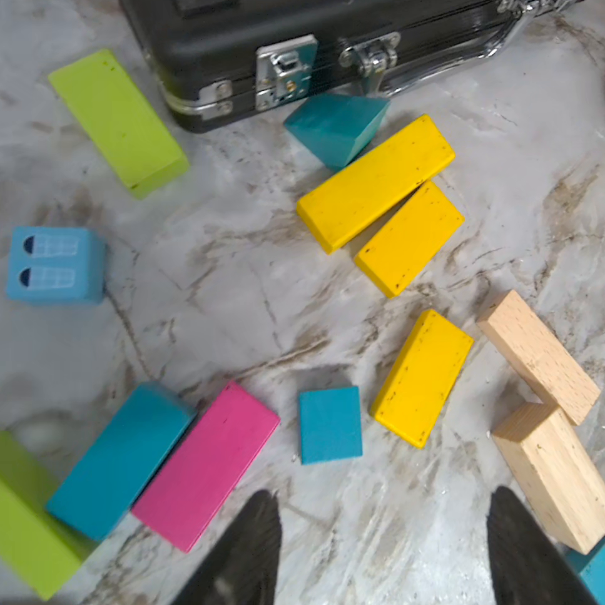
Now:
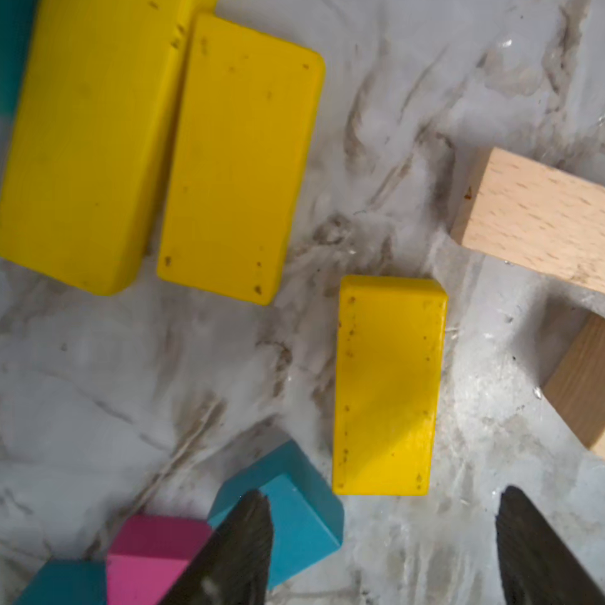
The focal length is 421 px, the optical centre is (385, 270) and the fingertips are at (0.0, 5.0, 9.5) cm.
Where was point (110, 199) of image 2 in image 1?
[360, 214]
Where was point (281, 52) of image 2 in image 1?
[452, 208]
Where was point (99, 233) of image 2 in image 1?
[347, 223]
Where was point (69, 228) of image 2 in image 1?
[337, 213]
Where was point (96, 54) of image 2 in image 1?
[389, 168]
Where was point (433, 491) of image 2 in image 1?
[411, 469]
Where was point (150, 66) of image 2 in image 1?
[405, 183]
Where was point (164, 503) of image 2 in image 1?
[256, 384]
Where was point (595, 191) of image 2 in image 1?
[546, 331]
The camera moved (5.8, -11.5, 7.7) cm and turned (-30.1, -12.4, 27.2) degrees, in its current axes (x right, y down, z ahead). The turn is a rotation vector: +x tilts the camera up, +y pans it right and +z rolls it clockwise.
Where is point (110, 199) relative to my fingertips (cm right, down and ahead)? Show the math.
Match in image 1: (360, 214)
Lens distortion: small
With the camera's turn undone = (360, 214) rotated by (30.1, 12.4, -27.2) degrees = (365, -46)
Shift in x = 365 - 110 = 255 px
Pixels from centre = 365 - 385 = -20 px
Depth = (focal length × move right - pixels from centre × move ahead) / shift = (421 × 5.8 - (-20) × 7.7) / 255 = (2441.8 - (-154)) / 255 = 2595.8 / 255 = 10.2 cm
Right of the camera = (x - centre x) × depth / focal length = (110 - 385) × 10.2 / 421 = -6.7 cm
Down from the camera = (y - centre y) × depth / focal length = (199 - 270) × 10.2 / 421 = -1.7 cm
Offset = (right, down, depth) - fingertips = (-6.7, -1.7, 10.2) - (0.0, 5.0, 9.5) = (-6.7, -6.7, 0.7) cm
Would the fingertips close on that exact spot? no
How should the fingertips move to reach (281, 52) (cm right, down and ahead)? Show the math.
Match in image 1: (452, 208)
Lens distortion: small
With the camera's turn undone = (452, 208) rotated by (30.1, 12.4, -27.2) degrees = (468, -132)
Shift in x = 468 - 281 = 187 px
Pixels from centre = 468 - 385 = 83 px
Depth = (focal length × move right - pixels from centre × move ahead) / shift = (421 × 5.8 - 83 × 7.7) / 187 = (2441.8 - 639.1) / 187 = 1802.7 / 187 = 9.6 cm
Right of the camera ≈ -2.4 cm
Down from the camera ≈ -4.7 cm
Offset = (right, down, depth) - fingertips = (-2.4, -4.7, 9.6) - (0.0, 5.0, 9.5) = (-2.4, -9.7, 0.1) cm
Would the fingertips close on that exact spot? no
